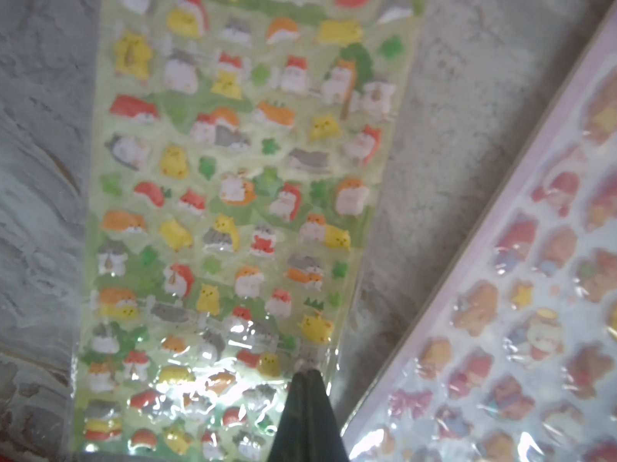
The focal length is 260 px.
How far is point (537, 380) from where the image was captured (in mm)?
90

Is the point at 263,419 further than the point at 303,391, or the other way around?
the point at 263,419

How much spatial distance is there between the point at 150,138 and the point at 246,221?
42mm

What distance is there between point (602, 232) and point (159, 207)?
148mm

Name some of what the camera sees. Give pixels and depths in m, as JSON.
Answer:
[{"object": "green hamster sheet", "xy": [223, 200], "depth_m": 0.091}, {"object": "lilac sheet", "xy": [565, 280], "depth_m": 0.085}]

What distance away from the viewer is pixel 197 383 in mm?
103

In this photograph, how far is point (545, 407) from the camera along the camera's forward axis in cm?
9.1

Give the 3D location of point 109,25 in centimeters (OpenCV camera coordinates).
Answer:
(-6.6, -6.4, 8.7)

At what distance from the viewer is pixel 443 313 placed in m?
0.090

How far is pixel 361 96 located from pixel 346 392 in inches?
3.90

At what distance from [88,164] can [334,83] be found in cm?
9.1

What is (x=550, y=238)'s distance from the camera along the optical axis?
0.084 m

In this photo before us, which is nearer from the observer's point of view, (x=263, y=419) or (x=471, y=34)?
(x=471, y=34)

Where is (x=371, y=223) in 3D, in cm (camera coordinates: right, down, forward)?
(2.2, -0.2, 8.9)

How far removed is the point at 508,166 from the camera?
83 mm

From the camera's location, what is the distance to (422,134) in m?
0.084

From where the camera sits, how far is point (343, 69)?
0.083 m
